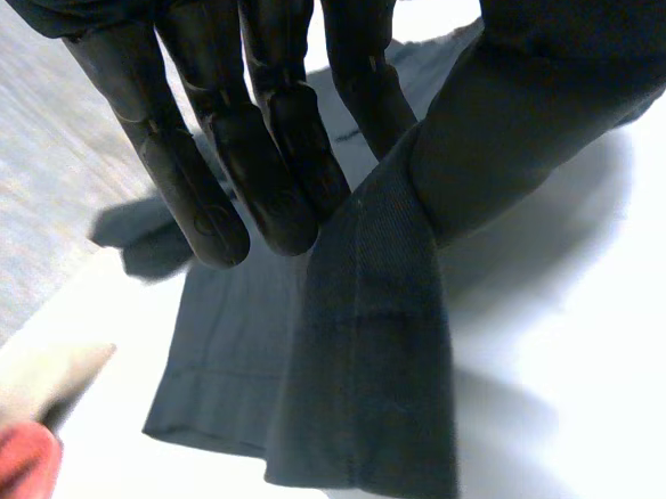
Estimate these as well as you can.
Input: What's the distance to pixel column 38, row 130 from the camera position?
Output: I'd say 24.7 inches.
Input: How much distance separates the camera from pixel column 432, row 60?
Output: It's about 17.3 inches away.
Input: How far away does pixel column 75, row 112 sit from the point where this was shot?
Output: 25.7 inches, roughly.
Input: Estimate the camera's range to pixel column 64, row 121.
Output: Roughly 25.4 inches from the viewpoint.
